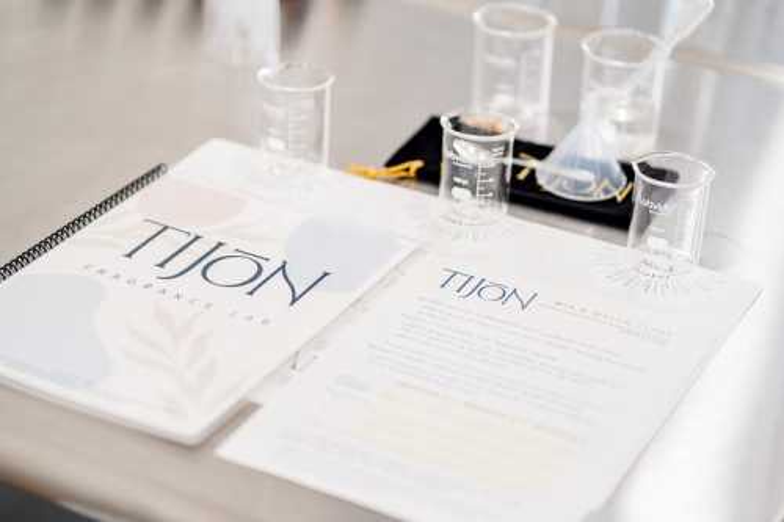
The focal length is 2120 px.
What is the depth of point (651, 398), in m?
1.143
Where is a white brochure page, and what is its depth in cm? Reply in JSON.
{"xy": [497, 380], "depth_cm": 114.5}
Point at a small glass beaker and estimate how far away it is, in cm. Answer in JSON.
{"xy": [623, 87], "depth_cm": 137.9}
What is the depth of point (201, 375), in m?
1.139
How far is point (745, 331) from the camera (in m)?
1.217
